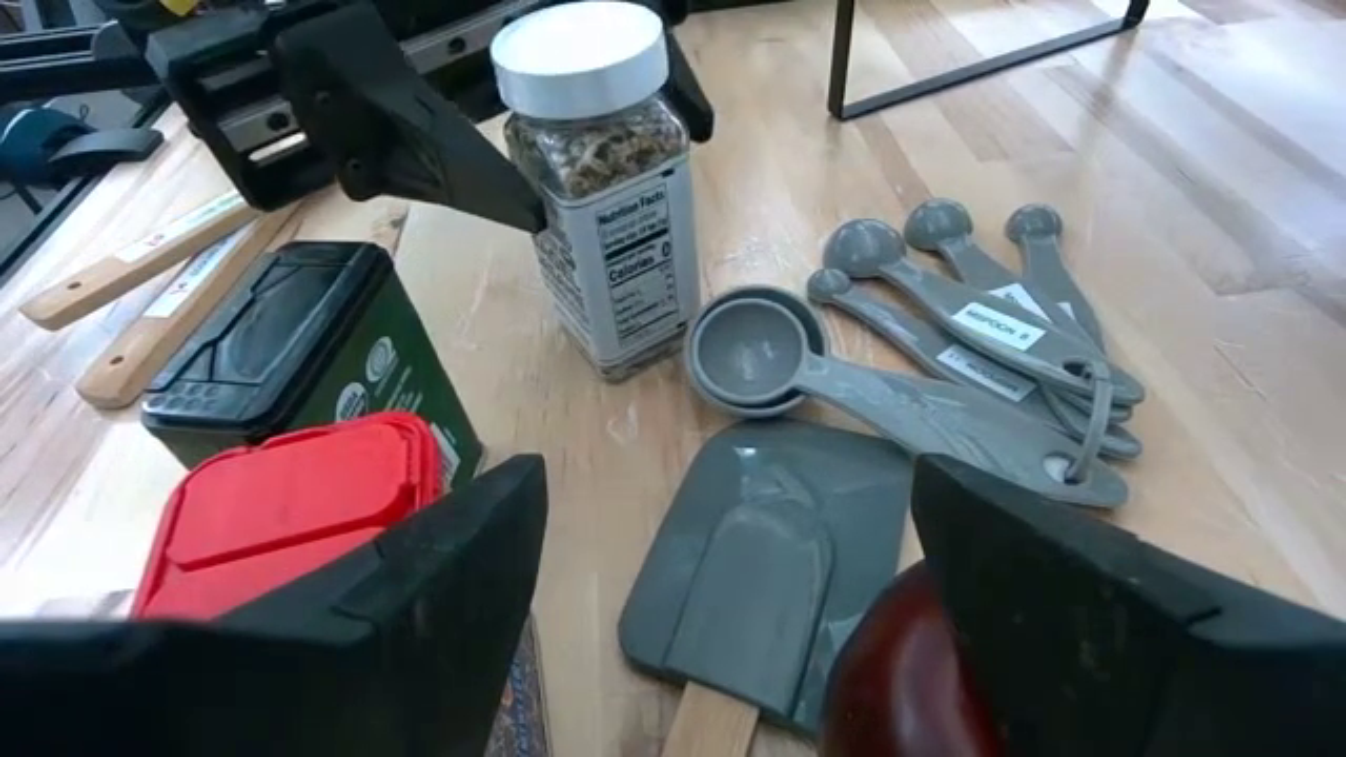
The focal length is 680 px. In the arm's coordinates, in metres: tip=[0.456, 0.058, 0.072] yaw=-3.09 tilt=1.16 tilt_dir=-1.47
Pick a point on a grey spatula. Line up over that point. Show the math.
Grey spatula: at (789, 556)
Where the gripper would land: (751, 675)
Error right in the picture ≈ 0.013 m
Error up in the picture ≈ 0.030 m
Picture right, in the arm's axes = (cos(yaw), sin(yaw)) = (cos(-3.09), sin(-3.09)) = (-0.999, -0.052)
Picture up, in the arm's axes = (-sin(yaw), cos(yaw)) = (0.052, -0.999)
Move = error right × picture right + error up × picture up = 0.013 × (-0.999, -0.052) + 0.030 × (0.052, -0.999) = (-0.011, -0.031) m
Goal = tip + move = (0.456, 0.058) + (-0.011, -0.031) = (0.445, 0.027) m
Length of the move = √((-0.011)² + (-0.031)²) = 0.033 m
Lined up before moving (within 0.02 m)? 0.033 ≥ 0.02, so no
